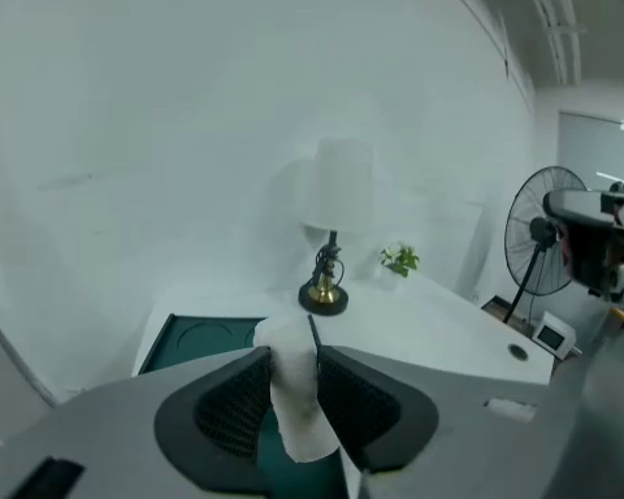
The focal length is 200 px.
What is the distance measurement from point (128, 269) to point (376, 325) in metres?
0.621

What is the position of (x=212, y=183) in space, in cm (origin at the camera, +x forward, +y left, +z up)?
(38.6, 21.7, 14.5)

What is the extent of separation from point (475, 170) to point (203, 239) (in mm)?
1241

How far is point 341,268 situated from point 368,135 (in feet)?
1.361

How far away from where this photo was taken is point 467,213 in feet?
2.888

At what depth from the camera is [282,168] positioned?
0.442m

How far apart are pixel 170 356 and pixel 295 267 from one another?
379mm

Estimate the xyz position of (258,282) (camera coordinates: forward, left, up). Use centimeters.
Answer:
(51.7, 14.6, -9.1)

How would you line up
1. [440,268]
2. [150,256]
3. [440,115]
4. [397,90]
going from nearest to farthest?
1. [150,256]
2. [397,90]
3. [440,115]
4. [440,268]

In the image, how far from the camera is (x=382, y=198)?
0.616m

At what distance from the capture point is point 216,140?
0.357 metres

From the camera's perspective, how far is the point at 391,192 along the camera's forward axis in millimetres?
626

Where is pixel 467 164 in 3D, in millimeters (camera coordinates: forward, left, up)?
(779, -761, 406)

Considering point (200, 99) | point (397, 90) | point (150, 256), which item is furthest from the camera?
point (397, 90)

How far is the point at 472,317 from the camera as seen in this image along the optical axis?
498 mm

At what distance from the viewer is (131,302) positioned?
1.241 feet

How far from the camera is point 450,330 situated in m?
0.449

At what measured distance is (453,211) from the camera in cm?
80.6

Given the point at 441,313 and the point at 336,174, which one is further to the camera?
the point at 441,313

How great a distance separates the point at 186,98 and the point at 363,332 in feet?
2.122

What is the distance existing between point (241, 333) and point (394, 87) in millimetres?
768

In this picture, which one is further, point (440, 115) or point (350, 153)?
point (440, 115)

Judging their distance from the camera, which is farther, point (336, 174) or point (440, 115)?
point (440, 115)
